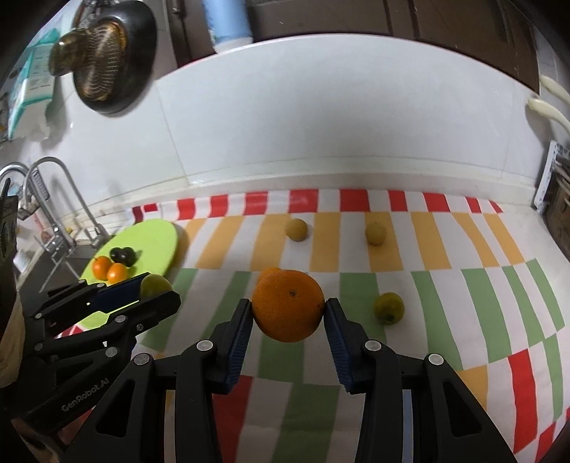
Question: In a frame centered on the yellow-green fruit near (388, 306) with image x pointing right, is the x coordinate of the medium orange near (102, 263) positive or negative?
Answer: Negative

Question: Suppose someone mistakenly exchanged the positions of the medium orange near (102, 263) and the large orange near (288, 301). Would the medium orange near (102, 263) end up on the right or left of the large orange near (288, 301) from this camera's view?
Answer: Right

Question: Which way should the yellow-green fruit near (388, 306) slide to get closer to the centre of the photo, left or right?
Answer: Left

